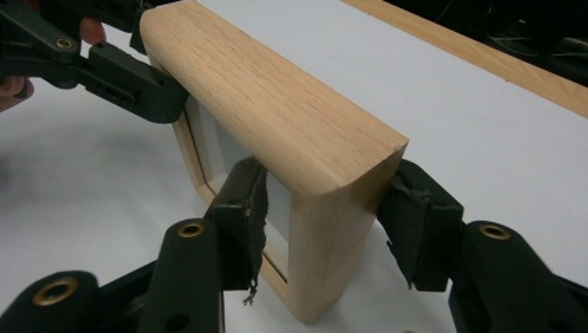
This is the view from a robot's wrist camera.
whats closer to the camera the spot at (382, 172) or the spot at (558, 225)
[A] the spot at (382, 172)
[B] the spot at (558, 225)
A
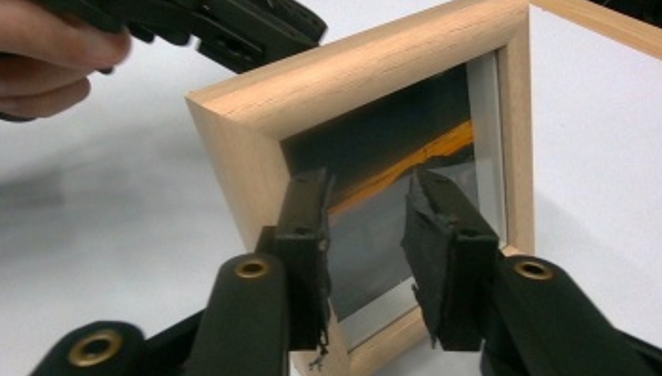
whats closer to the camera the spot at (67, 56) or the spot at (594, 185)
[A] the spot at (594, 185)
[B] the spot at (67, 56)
B
